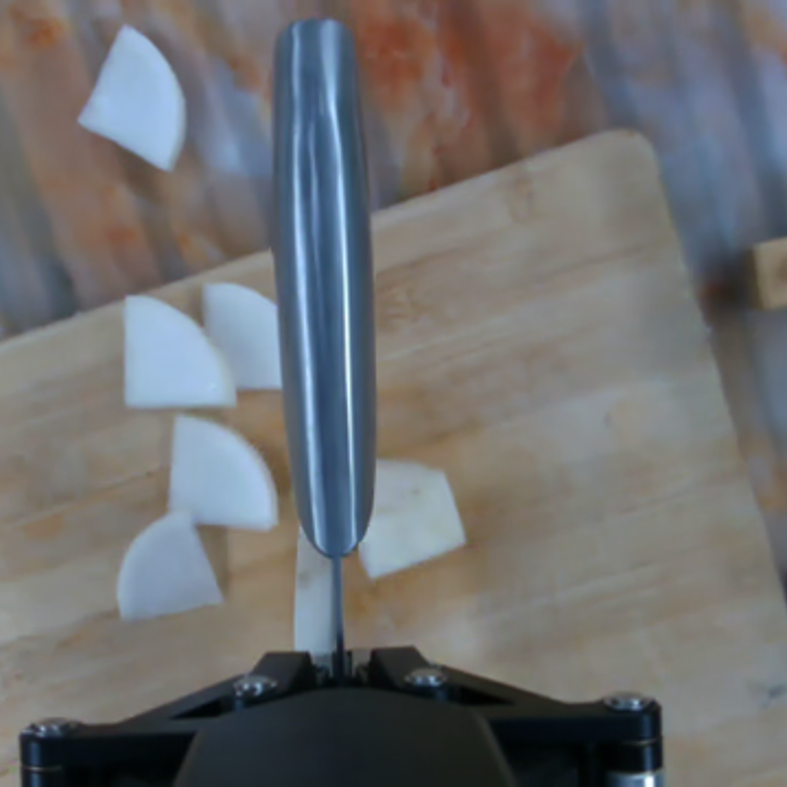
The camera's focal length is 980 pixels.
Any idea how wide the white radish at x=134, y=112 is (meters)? 0.032
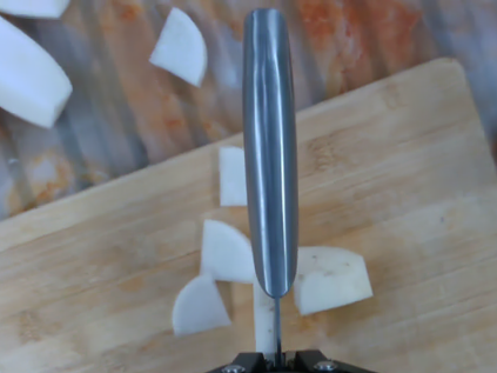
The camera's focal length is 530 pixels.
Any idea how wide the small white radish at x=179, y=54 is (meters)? 0.032
